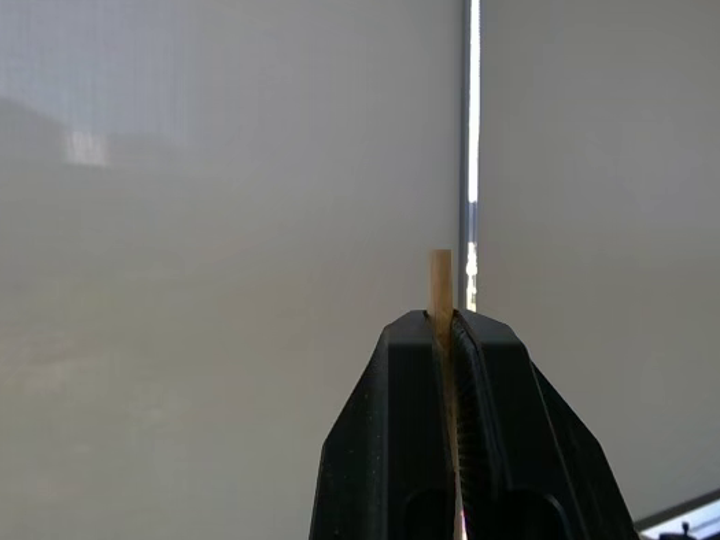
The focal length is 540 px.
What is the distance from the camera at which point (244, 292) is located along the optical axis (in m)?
0.498

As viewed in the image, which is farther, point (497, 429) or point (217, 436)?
point (217, 436)

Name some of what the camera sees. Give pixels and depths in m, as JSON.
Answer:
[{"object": "stick", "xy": [439, 284], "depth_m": 0.105}]

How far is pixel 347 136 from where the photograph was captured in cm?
53.0

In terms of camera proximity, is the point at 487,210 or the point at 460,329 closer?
the point at 460,329

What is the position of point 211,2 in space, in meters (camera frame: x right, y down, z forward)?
(-0.124, -0.225, 0.466)

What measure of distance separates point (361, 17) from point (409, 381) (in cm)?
52.1

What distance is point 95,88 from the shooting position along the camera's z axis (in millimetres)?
434

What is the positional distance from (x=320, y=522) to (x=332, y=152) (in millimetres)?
485

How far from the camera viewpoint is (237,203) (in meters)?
0.490

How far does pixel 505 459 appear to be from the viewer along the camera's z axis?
0.062 m

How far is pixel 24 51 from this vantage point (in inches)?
16.17

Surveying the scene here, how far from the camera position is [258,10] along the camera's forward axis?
482 millimetres

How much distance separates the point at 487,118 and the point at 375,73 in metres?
0.139

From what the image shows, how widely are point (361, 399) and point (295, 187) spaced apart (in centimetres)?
45.4

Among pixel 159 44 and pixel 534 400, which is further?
pixel 159 44

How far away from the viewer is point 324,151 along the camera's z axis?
1.709 ft

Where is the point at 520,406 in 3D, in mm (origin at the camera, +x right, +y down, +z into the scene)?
(20, 17, 67)
